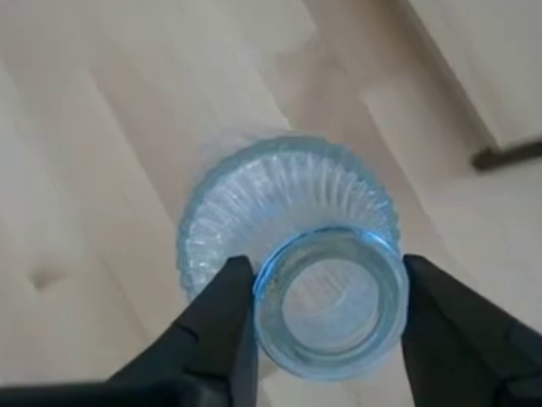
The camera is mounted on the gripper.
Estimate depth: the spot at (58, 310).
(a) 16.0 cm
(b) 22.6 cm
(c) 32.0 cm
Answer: c
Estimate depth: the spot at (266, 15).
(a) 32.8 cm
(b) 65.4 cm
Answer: a
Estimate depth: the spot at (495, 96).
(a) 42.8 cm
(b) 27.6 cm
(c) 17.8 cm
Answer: b
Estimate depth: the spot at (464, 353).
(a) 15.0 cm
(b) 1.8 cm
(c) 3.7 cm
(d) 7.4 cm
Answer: d
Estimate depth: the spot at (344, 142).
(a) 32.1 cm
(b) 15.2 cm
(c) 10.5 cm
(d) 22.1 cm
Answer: a
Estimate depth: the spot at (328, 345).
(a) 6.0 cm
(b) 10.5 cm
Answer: b
